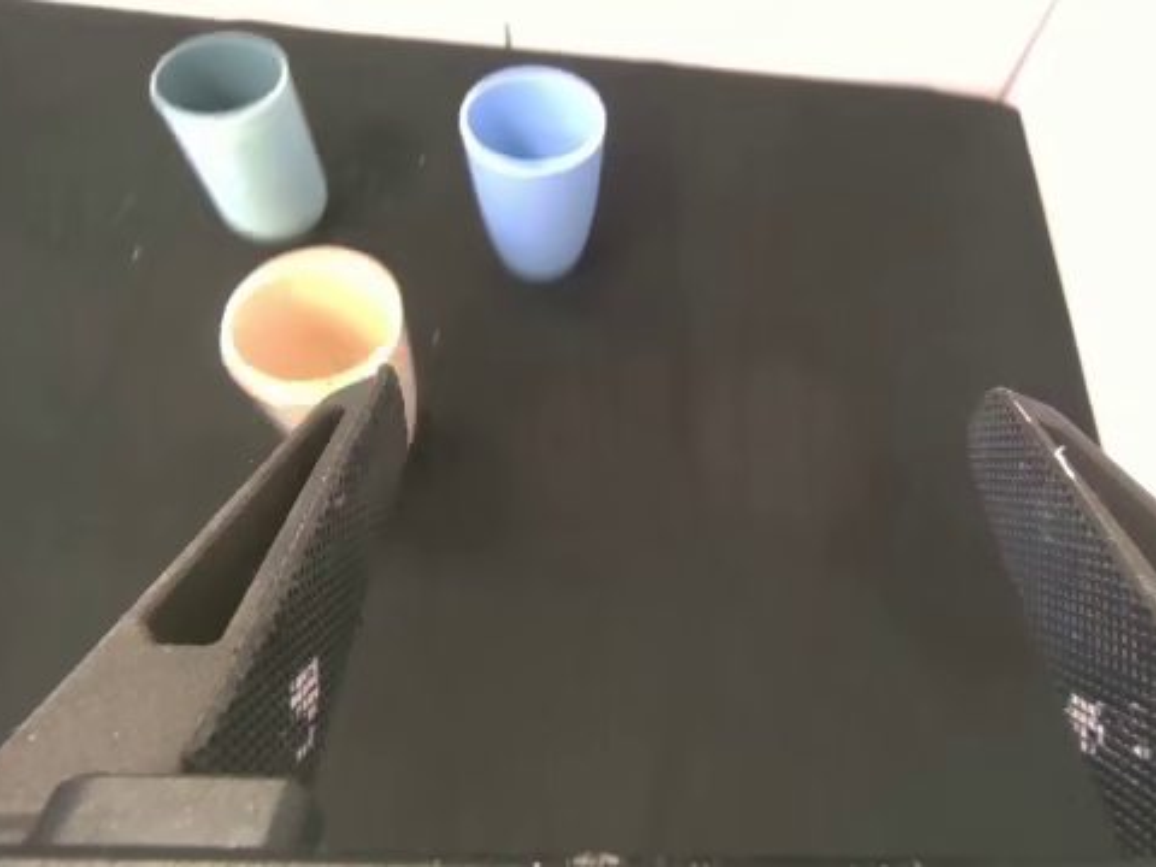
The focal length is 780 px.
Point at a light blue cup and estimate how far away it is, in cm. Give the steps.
Location: (533, 109)
Edge pixels: (533, 66), (533, 280)
Size in pixels = 280 - 66 = 214 px
Physical size ≈ 12.0 cm
Distance from the camera = focal length * physical size / size in pixels = 780 * 12.0 / 214 = 43.7 cm
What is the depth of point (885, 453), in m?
0.451
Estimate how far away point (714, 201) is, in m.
0.539
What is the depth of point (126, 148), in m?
0.525
